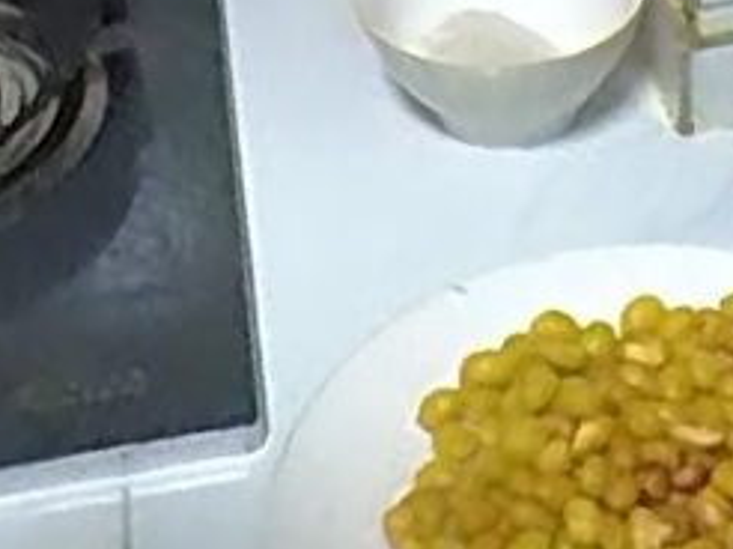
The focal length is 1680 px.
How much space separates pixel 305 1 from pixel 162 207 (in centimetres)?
17.2

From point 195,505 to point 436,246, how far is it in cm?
35.8

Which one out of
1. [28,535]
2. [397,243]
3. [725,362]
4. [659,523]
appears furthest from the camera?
[397,243]

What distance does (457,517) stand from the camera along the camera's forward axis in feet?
1.758

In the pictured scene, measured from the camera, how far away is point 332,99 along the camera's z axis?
3.362 feet

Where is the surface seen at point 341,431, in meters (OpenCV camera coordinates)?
(-0.008, 0.054, 0.590)

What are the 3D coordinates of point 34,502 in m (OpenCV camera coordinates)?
(-0.130, 0.090, 0.686)

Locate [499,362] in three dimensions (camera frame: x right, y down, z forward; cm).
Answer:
(4.6, 3.1, 58.5)

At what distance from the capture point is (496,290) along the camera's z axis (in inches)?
24.07

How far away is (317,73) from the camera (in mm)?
1022

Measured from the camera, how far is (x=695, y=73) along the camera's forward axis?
2.643ft

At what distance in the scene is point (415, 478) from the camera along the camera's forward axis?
565mm

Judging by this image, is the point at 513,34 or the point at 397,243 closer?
the point at 513,34

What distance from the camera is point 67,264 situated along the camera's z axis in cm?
93.5

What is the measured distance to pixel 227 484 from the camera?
2.277 feet

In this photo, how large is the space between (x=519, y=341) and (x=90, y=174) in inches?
16.48

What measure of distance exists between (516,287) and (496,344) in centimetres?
2.7

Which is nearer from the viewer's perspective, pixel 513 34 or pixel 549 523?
pixel 549 523

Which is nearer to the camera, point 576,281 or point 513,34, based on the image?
point 576,281

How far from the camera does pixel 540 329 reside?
1.963 feet

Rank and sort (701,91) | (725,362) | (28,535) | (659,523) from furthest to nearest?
(701,91)
(28,535)
(725,362)
(659,523)

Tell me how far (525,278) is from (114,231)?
1.224ft

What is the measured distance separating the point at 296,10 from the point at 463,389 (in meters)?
0.480
